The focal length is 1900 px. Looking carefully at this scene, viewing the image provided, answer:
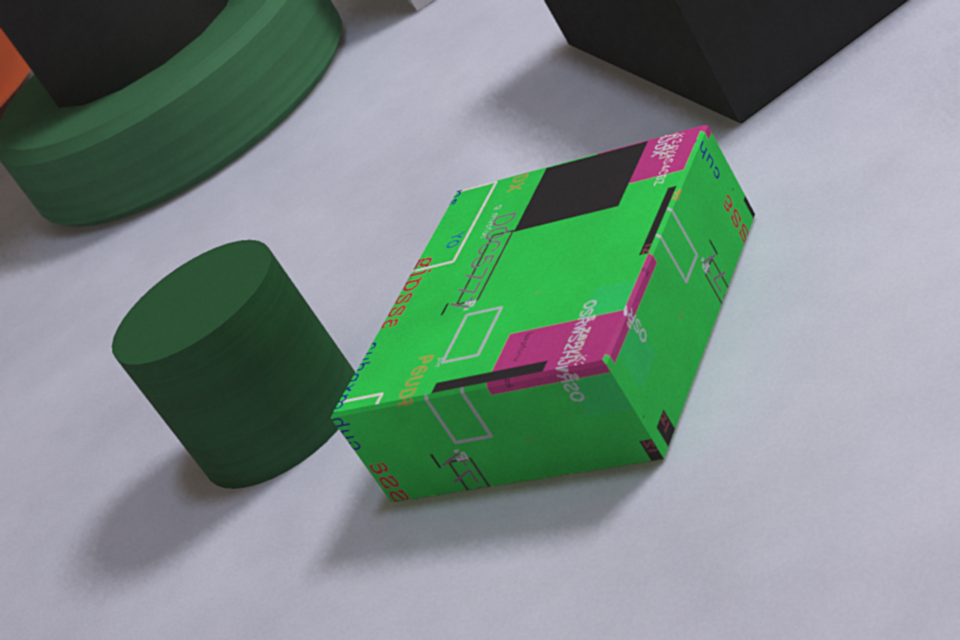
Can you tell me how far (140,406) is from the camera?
541 millimetres

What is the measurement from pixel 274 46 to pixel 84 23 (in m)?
0.065

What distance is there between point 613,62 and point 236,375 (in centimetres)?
16.6

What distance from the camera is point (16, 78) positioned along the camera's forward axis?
822 millimetres

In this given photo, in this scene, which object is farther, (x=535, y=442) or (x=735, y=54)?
(x=735, y=54)

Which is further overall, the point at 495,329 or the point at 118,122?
the point at 118,122

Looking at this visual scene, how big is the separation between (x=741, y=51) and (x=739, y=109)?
0.050 ft

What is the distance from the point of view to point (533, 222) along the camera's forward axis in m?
0.444

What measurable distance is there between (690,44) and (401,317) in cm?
11.0

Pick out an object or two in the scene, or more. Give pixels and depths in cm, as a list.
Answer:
- cylinder (235, 364): 45.5 cm

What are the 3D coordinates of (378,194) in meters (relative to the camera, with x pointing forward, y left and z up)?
(0.573, 0.031, 0.038)

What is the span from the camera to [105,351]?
0.584 m

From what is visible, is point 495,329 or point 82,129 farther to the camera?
point 82,129

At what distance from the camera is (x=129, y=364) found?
460 mm

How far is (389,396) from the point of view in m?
0.414

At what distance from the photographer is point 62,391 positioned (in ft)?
1.892

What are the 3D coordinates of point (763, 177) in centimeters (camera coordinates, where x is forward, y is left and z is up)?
(46.6, -6.9, 3.5)

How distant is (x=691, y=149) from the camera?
433 mm
